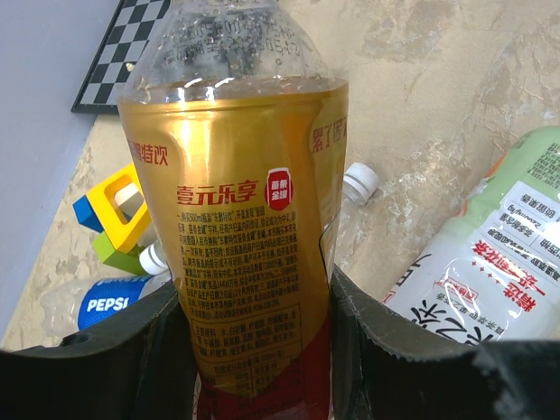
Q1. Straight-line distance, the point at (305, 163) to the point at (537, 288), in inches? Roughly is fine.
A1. ~7 in

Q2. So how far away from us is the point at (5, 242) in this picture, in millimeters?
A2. ~507 mm

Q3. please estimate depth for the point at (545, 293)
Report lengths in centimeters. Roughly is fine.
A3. ~18 cm

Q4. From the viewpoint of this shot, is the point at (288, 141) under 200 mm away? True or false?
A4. true

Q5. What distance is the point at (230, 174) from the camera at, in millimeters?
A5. ~75 mm

